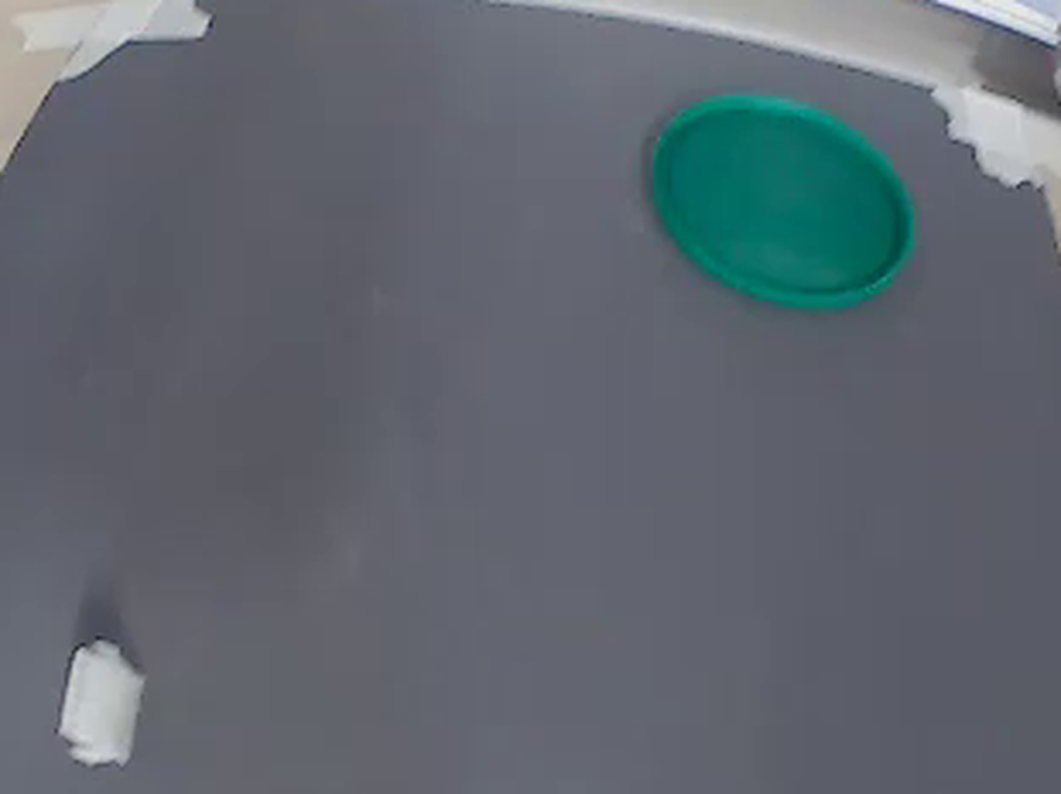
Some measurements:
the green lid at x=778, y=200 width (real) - 3.4 in
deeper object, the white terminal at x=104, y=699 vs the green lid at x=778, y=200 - The green lid
